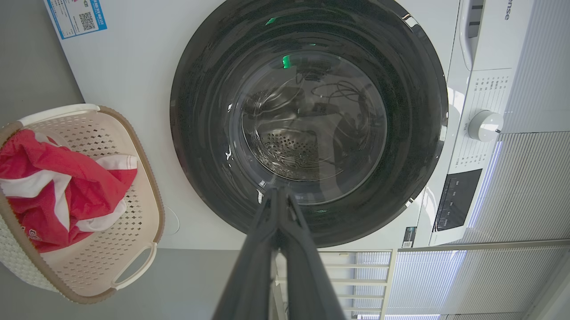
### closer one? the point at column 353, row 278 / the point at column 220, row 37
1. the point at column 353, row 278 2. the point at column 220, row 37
2

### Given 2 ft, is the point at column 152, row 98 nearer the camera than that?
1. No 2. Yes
2

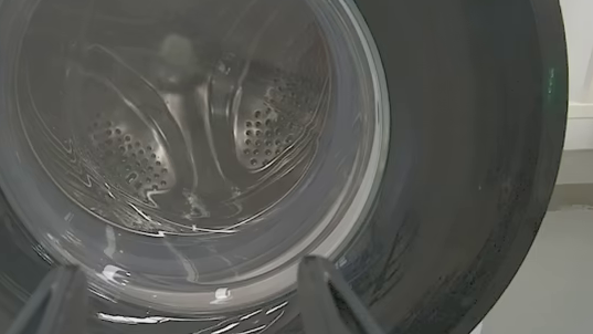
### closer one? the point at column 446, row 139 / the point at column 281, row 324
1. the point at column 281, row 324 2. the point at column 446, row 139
2

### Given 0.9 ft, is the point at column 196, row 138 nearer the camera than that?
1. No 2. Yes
1

